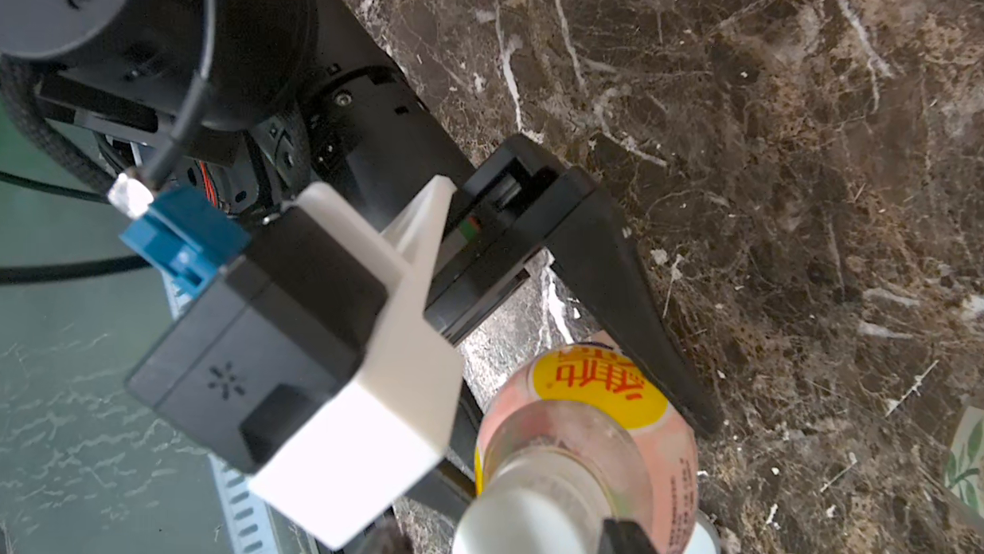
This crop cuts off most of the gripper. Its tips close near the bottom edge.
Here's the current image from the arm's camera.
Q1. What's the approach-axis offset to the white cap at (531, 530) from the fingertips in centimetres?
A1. Around 0.7 centimetres

